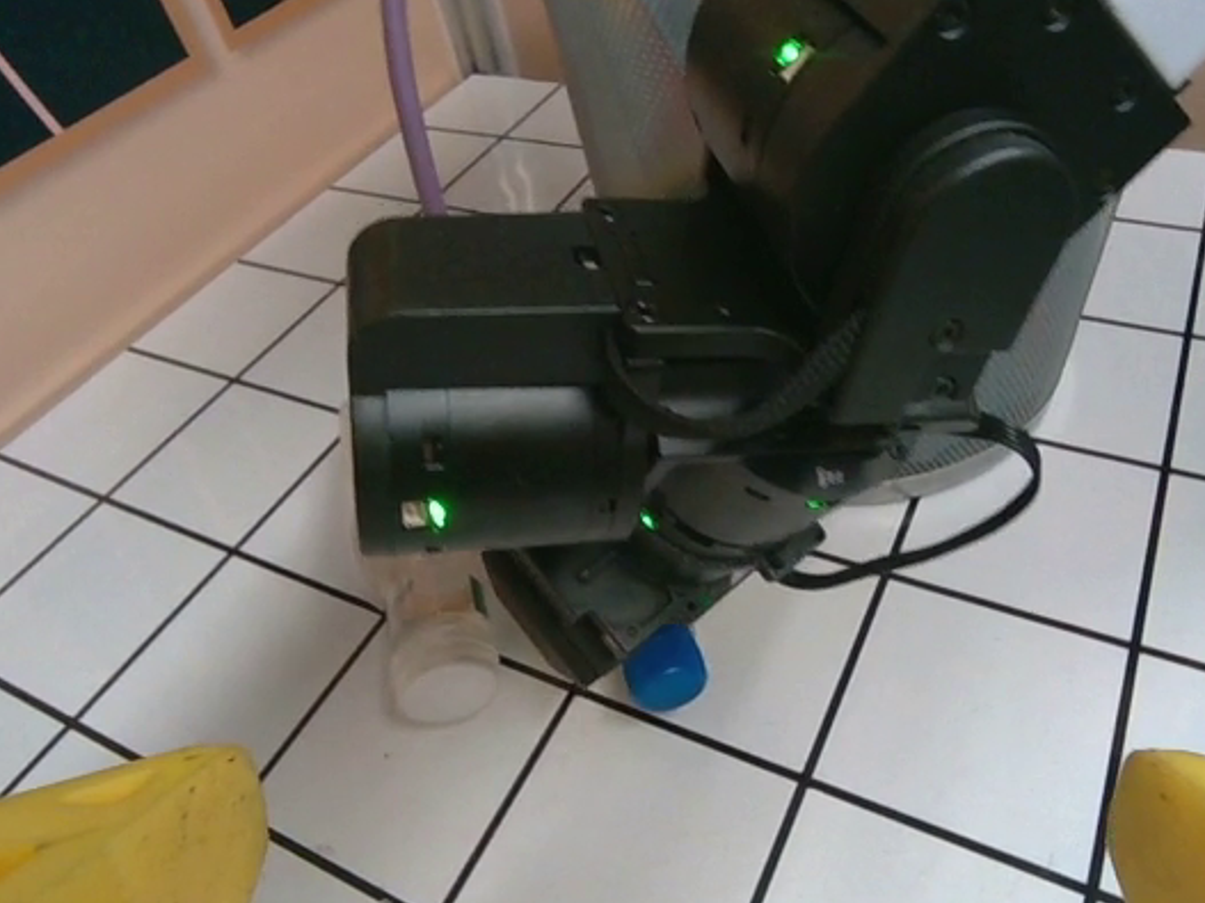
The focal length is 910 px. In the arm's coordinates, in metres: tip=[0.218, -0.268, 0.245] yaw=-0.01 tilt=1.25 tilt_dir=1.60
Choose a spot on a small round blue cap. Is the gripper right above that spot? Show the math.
Small round blue cap: pixel (671, 668)
Going straight down, the gripper lands: below the image
Gap right in the image ≈ -0.027 m
Gap up in the image ≈ 0.140 m
Image right, in the arm's axes = (cos(yaw), sin(yaw)) = (cos(-0.01), sin(-0.01)) = (1.000, -0.010)
Image up, in the arm's axes = (-sin(yaw), cos(yaw)) = (0.010, 1.000)
Move = gap right × image right + gap up × image up = -0.027 × (1.000, -0.010) + 0.140 × (0.010, 1.000) = (-0.026, 0.140) m
Goal = tip + move = (0.218, -0.268) + (-0.026, 0.140) = (0.192, -0.128) m
Length of the move = √((-0.026)² + 0.140²) = 0.142 m
Lined up (within 0.02 m)? 0.142 ≥ 0.02, so no
